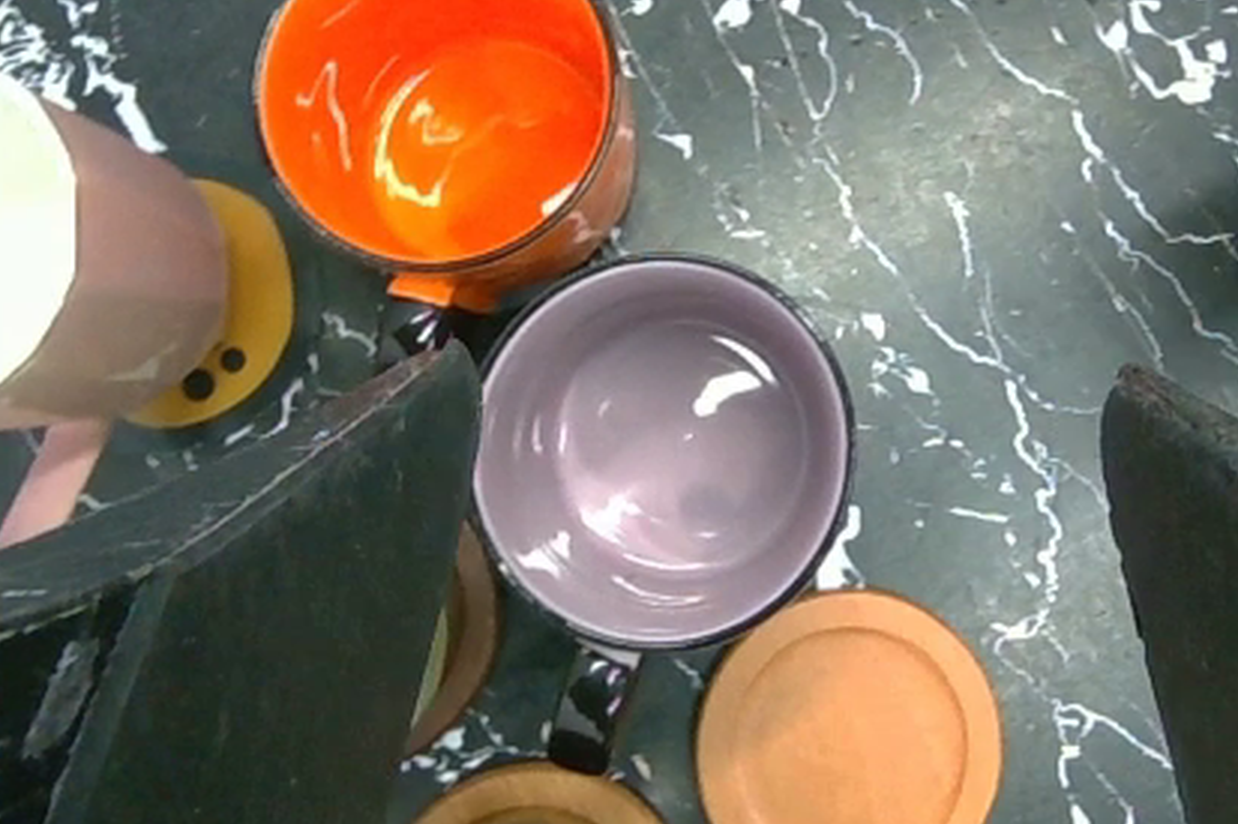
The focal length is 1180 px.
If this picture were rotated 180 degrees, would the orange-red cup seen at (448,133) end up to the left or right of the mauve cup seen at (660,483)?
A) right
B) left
A)
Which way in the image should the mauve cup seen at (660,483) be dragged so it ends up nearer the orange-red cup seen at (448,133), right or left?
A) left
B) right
A)
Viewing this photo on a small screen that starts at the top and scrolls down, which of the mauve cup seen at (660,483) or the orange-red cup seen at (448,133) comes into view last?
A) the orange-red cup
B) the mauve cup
B)
